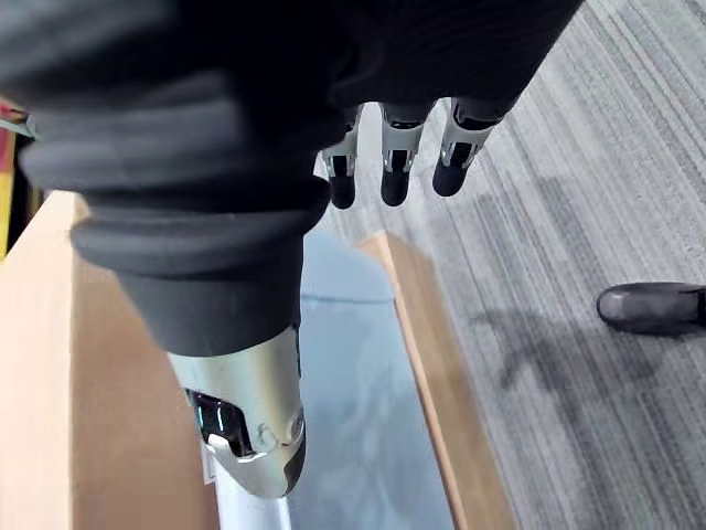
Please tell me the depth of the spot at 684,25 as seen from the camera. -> About 496 mm.
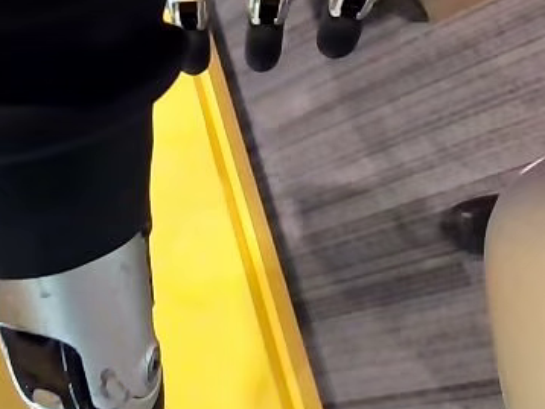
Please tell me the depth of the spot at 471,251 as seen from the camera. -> About 589 mm.
